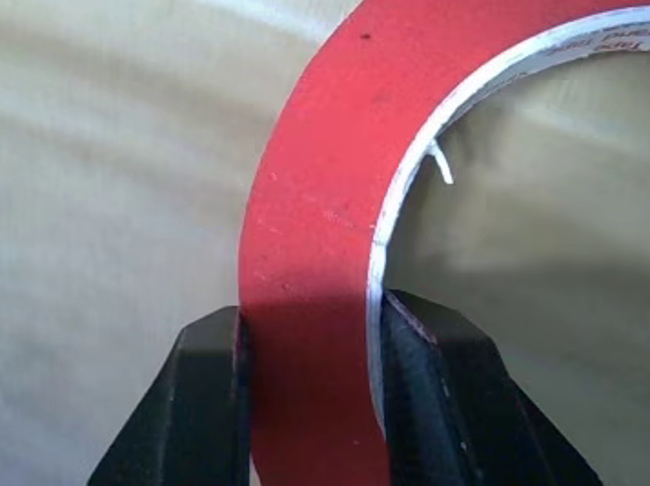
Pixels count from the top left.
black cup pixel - No black cup visible
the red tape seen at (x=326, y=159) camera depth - 10cm
